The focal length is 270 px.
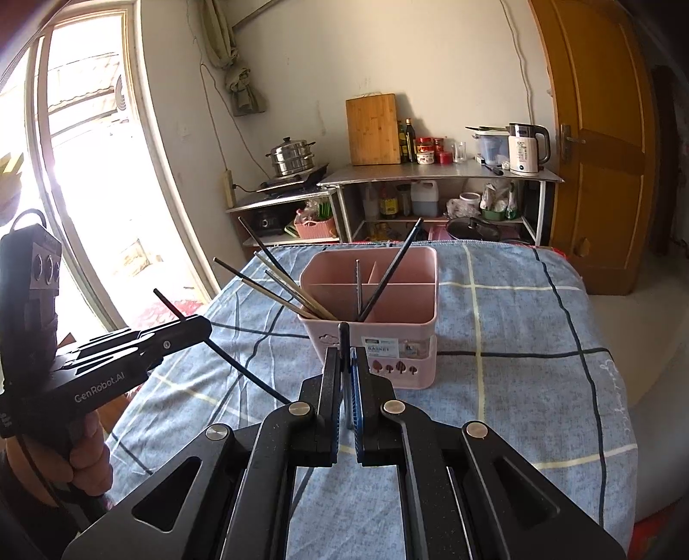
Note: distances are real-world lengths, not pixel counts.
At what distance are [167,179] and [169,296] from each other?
147.9 cm

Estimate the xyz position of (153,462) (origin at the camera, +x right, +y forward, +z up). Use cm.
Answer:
(-27.3, 24.5, -24.8)

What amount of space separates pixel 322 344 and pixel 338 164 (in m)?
1.571

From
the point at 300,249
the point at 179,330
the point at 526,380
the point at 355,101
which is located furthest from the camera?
the point at 355,101

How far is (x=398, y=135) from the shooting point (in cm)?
132.9

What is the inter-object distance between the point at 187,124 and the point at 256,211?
735 mm

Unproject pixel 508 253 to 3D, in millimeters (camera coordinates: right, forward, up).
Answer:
(348, 474, 76)

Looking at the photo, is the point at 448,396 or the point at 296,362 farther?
the point at 296,362

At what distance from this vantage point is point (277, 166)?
1390 mm

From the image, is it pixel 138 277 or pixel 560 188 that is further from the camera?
pixel 138 277

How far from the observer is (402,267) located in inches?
12.26

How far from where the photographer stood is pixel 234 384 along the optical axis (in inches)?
14.02

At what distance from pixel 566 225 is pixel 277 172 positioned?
65.28 inches

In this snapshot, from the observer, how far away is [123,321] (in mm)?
978

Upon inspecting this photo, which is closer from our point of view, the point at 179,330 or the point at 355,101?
the point at 179,330

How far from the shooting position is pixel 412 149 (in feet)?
4.440

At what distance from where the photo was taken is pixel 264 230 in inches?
64.65

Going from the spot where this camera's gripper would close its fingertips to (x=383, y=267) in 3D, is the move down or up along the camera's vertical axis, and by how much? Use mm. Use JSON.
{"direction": "up", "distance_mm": 63}

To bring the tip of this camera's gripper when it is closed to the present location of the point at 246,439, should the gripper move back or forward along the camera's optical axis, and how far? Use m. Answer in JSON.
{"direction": "back", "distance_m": 0.065}

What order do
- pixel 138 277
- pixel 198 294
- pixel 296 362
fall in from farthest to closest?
1. pixel 138 277
2. pixel 198 294
3. pixel 296 362

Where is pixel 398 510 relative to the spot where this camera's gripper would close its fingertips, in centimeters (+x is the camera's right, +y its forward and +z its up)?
(5.2, 5.4, -17.4)

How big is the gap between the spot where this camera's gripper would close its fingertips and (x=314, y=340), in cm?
18.0

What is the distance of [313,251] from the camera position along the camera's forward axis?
2.116 ft

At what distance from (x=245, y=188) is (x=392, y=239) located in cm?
103.1

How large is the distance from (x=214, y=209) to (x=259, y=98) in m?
0.866

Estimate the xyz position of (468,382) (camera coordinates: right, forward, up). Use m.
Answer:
(0.153, 0.284, -0.113)

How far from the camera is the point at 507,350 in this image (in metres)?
0.303
